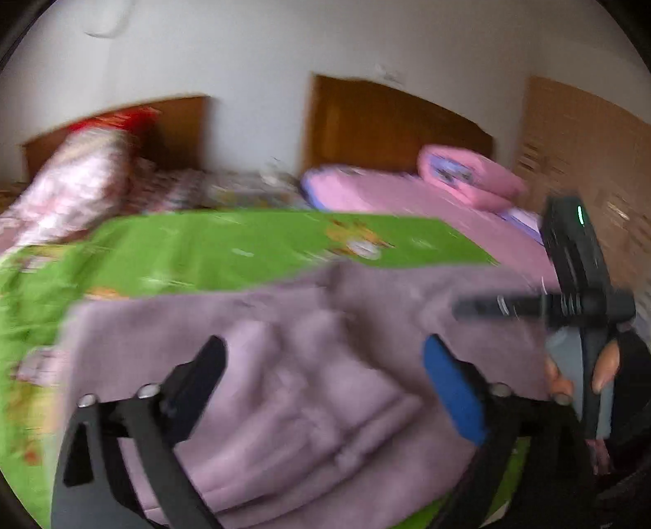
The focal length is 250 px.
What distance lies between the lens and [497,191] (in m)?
1.236

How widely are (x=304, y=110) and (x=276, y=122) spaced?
0.186m

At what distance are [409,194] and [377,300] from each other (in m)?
1.002

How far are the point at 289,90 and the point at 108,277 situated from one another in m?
1.428

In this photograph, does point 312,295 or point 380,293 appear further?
point 380,293

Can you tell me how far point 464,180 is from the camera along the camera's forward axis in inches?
49.47

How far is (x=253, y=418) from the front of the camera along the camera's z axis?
0.475ft

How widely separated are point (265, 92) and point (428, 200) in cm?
108.4

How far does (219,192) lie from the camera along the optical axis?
3.620ft

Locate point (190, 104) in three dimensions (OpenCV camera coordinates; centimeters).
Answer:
(-74.6, -89.0, 105.7)

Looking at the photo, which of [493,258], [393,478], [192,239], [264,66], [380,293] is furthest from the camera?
[264,66]

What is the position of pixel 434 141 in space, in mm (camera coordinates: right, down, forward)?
(770, -871, 1542)

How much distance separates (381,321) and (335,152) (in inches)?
52.48

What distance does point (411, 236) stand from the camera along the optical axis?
0.497 metres

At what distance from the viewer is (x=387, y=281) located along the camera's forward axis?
31.2 cm

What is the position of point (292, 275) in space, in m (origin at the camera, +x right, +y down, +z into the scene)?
(-0.035, 0.012, 0.275)

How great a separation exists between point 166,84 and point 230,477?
1648 millimetres

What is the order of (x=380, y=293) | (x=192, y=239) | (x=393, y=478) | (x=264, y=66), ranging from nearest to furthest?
(x=393, y=478) → (x=380, y=293) → (x=192, y=239) → (x=264, y=66)

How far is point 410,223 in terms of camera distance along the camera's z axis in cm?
56.5

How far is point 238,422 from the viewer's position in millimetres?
143

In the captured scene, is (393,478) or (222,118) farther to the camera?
(222,118)

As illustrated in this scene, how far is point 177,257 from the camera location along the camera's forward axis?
312 mm

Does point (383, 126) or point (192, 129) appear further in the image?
point (383, 126)
